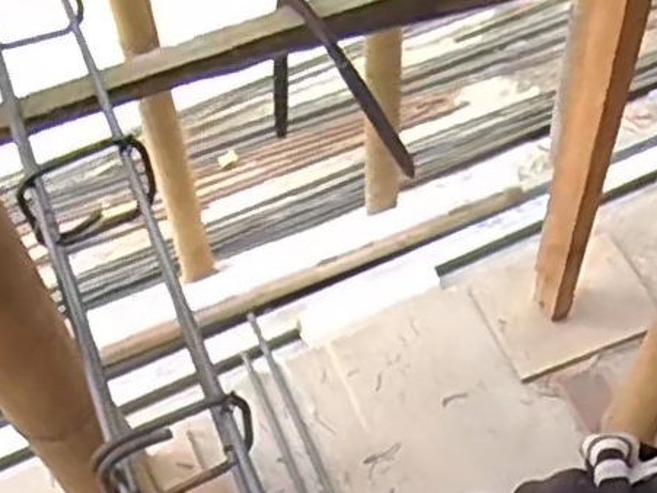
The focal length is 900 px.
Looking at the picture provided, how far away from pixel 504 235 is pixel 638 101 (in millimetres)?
763

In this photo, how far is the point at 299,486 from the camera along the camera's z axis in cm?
160.4

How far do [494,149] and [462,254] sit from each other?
69.7 cm

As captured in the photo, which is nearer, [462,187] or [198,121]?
[462,187]

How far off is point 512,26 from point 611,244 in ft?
3.94

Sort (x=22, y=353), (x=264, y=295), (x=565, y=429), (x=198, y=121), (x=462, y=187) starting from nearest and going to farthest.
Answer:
(x=22, y=353)
(x=565, y=429)
(x=264, y=295)
(x=462, y=187)
(x=198, y=121)

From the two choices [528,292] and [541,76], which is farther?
[541,76]

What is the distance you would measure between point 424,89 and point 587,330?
1163 millimetres

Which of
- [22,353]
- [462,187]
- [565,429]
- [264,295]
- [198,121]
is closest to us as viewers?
[22,353]

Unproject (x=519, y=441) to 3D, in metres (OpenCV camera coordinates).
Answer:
(0.356, 0.363, 1.669)

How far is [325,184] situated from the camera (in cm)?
256.4

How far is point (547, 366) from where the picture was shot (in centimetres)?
175.7

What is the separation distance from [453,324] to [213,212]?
90.6cm

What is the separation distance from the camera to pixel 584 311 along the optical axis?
5.901ft

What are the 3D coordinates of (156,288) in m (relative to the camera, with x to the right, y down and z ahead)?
(-0.413, 0.100, 2.186)

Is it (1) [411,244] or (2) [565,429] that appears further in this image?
(1) [411,244]

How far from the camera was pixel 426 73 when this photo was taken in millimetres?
2774

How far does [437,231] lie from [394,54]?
469mm

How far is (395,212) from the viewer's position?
2297 mm

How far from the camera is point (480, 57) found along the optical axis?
2801mm

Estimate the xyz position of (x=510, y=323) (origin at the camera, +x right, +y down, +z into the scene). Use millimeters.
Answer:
(360, 151, 1774)

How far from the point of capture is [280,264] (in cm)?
226.9

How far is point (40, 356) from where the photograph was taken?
61.3 cm
